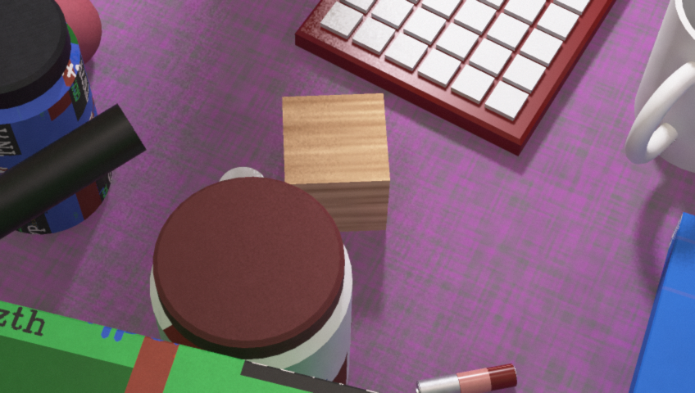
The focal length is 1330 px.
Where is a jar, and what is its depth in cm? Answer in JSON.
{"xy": [256, 277], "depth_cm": 50.0}
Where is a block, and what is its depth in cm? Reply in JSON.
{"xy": [339, 155], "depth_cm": 60.5}
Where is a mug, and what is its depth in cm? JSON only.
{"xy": [681, 83], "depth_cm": 58.8}
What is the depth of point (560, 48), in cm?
67.7
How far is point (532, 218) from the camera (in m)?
0.644
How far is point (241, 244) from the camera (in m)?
0.507
